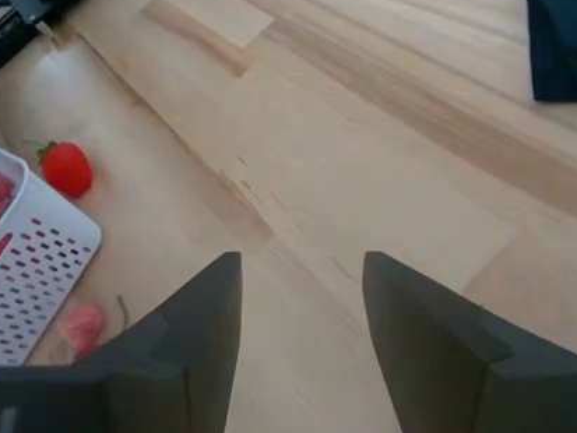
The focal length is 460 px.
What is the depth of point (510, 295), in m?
0.223
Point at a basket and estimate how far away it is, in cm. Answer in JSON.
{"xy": [34, 270], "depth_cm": 31.1}
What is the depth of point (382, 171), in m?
0.286
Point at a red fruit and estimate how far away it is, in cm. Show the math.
Pixel: (67, 166)
Opposite edges: (52, 141), (80, 197)
Size in pixels = sqrt((80 - 52)**2 + (197 - 141)**2) = 63 px
True size ~ 5.4 cm
Distance = focal length * true size / size in pixels = 460 * 5.4 / 63 = 39.4 cm
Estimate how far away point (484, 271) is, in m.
0.233
